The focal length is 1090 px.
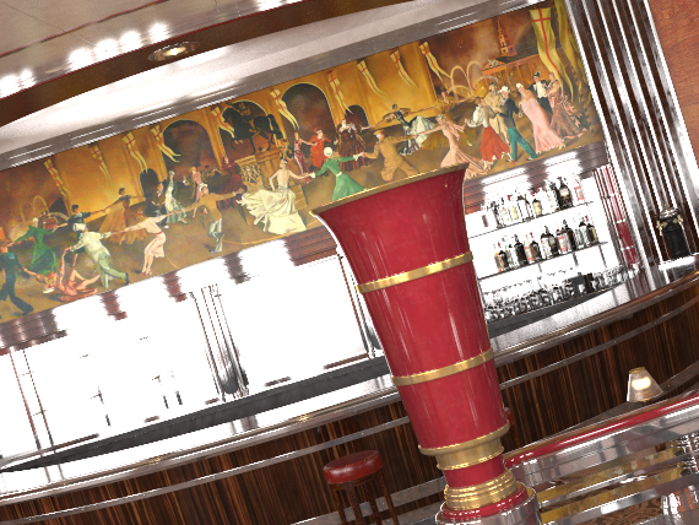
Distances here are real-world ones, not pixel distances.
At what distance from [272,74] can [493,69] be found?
1.96 meters

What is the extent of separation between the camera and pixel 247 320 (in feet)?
32.7

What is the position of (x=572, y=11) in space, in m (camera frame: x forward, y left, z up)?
(9.55, -1.94, 2.18)

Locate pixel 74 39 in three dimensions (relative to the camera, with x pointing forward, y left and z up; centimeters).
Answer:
(646, 164, 133)

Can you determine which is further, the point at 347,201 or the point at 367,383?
the point at 367,383

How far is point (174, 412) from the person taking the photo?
32.6 feet

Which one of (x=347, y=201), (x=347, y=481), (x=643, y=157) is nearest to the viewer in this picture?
(x=347, y=201)

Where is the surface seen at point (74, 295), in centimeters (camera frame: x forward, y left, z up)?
(979, 250, -29)

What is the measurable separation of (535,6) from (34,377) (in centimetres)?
565

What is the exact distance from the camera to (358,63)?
9.71m

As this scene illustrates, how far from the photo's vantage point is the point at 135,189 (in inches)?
384

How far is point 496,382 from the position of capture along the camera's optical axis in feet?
8.19

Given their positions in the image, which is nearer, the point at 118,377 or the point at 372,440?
the point at 372,440

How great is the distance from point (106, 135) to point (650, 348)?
198 inches

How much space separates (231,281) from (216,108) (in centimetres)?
157

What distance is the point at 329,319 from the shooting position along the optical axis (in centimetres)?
995

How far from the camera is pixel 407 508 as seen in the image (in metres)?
6.91

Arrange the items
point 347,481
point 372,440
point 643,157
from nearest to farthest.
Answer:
point 347,481 → point 372,440 → point 643,157

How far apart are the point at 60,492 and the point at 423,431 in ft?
16.1

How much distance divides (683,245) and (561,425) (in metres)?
2.76

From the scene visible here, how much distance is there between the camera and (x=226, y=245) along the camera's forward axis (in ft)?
32.0

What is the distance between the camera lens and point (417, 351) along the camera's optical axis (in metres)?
2.43

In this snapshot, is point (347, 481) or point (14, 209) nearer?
point (347, 481)
